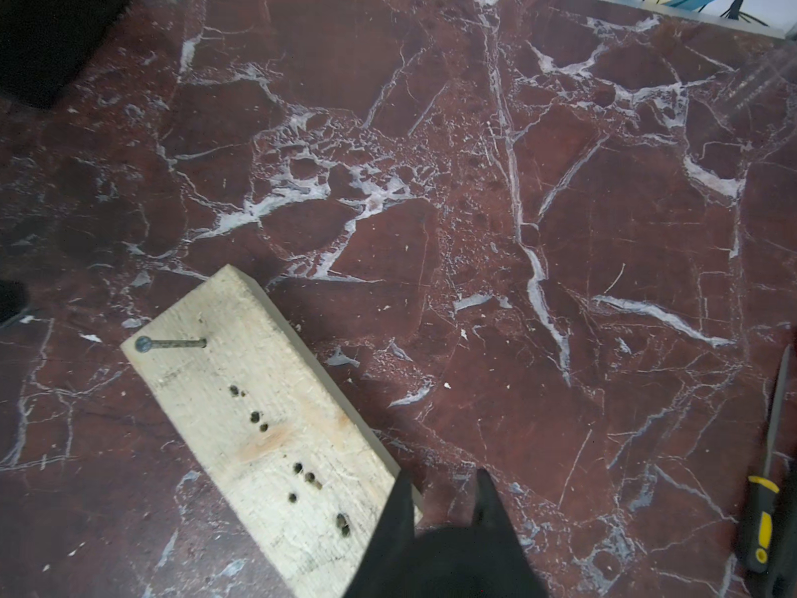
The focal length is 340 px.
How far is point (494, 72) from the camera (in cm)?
33.6
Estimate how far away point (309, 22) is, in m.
0.33
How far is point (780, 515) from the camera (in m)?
0.25
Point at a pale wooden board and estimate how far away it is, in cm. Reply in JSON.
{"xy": [258, 358], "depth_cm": 21.8}
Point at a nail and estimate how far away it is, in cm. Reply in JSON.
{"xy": [145, 343], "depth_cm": 21.2}
